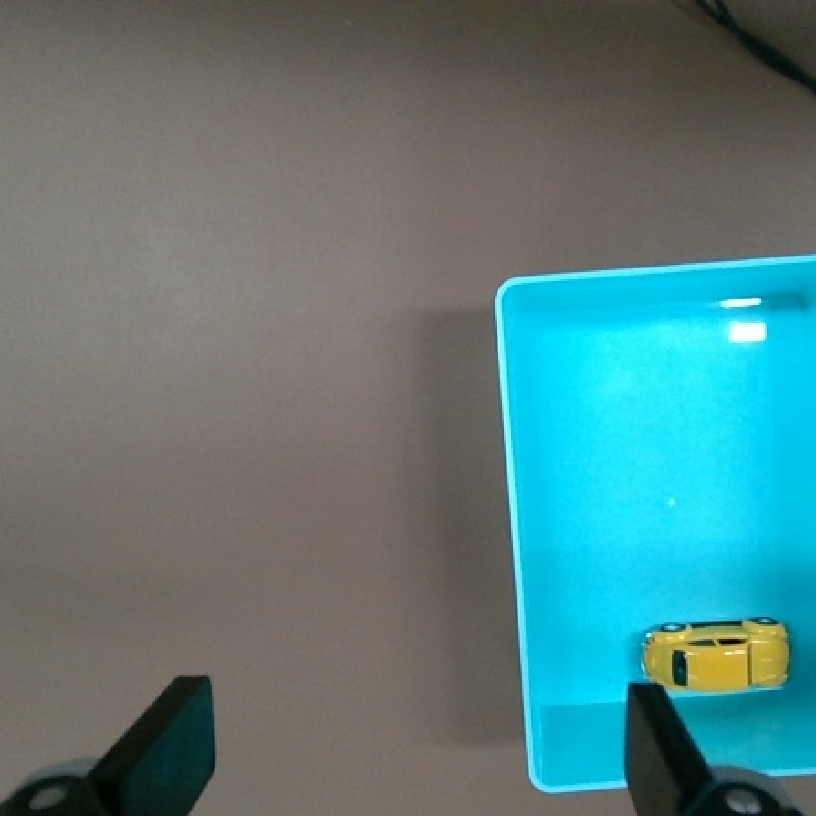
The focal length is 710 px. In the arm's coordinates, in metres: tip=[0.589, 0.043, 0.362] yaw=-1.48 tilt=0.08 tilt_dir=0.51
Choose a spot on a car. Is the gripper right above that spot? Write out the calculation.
Car: at (720, 656)
Going straight down, the gripper lands at: (468, 499)
Error right in the image ≈ 0.179 m
Error up in the image ≈ -0.111 m
Image right, in the arm's axes = (cos(yaw), sin(yaw)) = (cos(-1.48), sin(-1.48)) = (0.091, -0.996)
Image up, in the arm's axes = (-sin(yaw), cos(yaw)) = (0.996, 0.091)
Move = error right × image right + error up × image up = 0.179 × (0.091, -0.996) + (-0.111) × (0.996, 0.091) = (-0.094, -0.188) m
Goal = tip + move = (0.589, 0.043) + (-0.094, -0.188) = (0.495, -0.145) m
Length of the move = √((-0.094)² + (-0.188)²) = 0.210 m
Lined up (within 0.02 m)? 0.210 ≥ 0.02, so no
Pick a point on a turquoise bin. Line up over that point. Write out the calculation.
Turquoise bin: at (705, 415)
Going straight down, the gripper lands at: (468, 499)
Error right in the image ≈ 0.176 m
Error up in the image ≈ 0.060 m
Image right, in the arm's axes = (cos(yaw), sin(yaw)) = (cos(-1.48), sin(-1.48)) = (0.091, -0.996)
Image up, in the arm's axes = (-sin(yaw), cos(yaw)) = (0.996, 0.091)
Move = error right × image right + error up × image up = 0.176 × (0.091, -0.996) + 0.060 × (0.996, 0.091) = (0.076, -0.170) m
Goal = tip + move = (0.589, 0.043) + (0.076, -0.170) = (0.665, -0.127) m
Length of the move = √(0.076² + (-0.170)²) = 0.186 m
Lined up already (within 0.02 m)? 0.186 ≥ 0.02, so no
